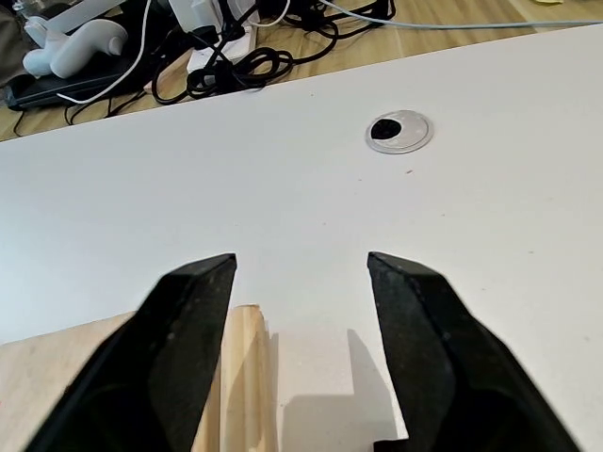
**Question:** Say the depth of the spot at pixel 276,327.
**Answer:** 185 mm.

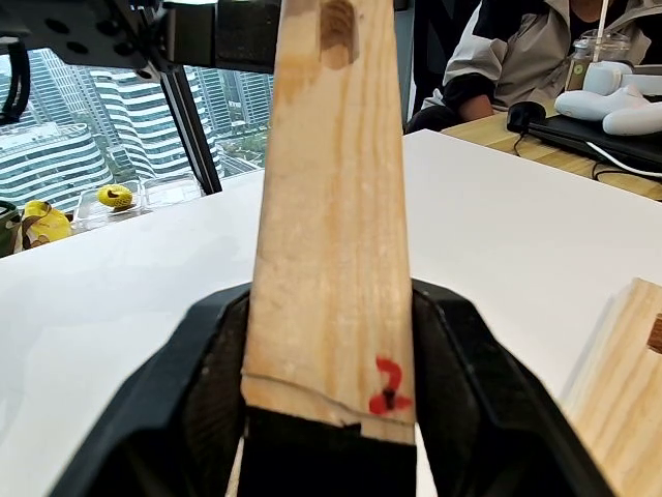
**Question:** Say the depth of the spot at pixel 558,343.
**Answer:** 221 mm.

